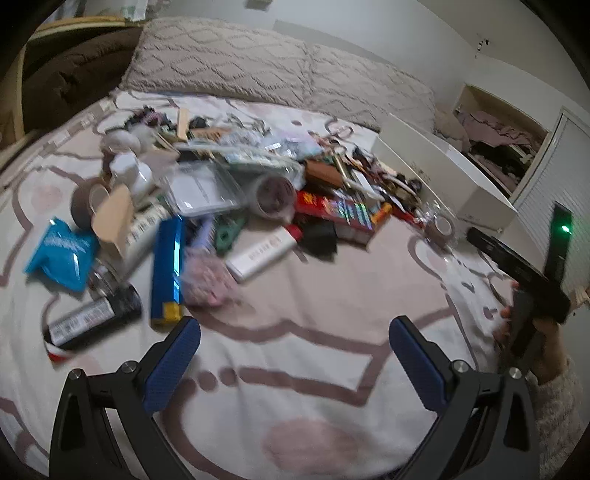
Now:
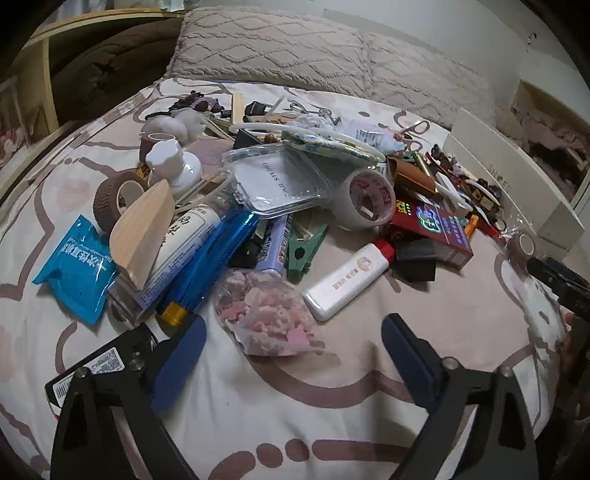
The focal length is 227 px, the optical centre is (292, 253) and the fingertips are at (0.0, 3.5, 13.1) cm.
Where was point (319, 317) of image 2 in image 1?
[238, 278]
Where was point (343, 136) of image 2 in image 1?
[265, 149]
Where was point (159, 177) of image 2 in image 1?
[120, 183]
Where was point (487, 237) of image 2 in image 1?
[402, 222]
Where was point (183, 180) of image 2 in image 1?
[139, 186]
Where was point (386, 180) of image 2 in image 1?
[291, 180]
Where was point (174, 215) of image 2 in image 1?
[134, 211]
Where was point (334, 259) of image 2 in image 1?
[253, 239]
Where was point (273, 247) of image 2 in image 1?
[204, 231]
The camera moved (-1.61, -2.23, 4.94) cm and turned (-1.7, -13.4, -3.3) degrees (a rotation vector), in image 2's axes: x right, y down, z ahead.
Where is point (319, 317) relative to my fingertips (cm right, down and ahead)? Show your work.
Match in image 1: (238, 278)
Lens distortion: small
Without the rotation = (238, 278) rotated by (1.7, 13.4, 3.3) degrees = (291, 269)
Parallax in y = 269 - 317 = -48 px
Pixels from centre = 269 - 253 = 16 px
Depth = (focal length * move down - pixels from centre * move ahead) / parallax = (227 * (-2.23) - 16 * 4.94) / (-48) = (-506.21 - 79.04) / (-48) = -585.25 / (-48) = 12.2 cm
Right of the camera = (x - centre x) * depth / focal length = (319 - 292) * 12.2 / 227 = 1.5 cm
Down from the camera = (y - centre y) * depth / focal length = (317 - 253) * 12.2 / 227 = 3.4 cm
Offset = (right, down, depth) - fingertips = (1.5, 3.4, 12.2) - (0.0, 3.5, 13.1) = (1.5, -0.1, -0.9) cm
Between the fingers? yes
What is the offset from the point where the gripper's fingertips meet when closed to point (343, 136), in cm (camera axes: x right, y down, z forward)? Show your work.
Match in image 1: (265, 149)
Lens distortion: too large to triangulate
Depth by eye: about 19.1 cm
Right of the camera: about 4.8 cm
Down from the camera: about -11.1 cm
Offset = (right, down, depth) - fingertips = (4.8, -11.1, 19.1) - (0.0, 3.5, 13.1) = (4.8, -14.6, 6.0) cm
Between the fingers? no
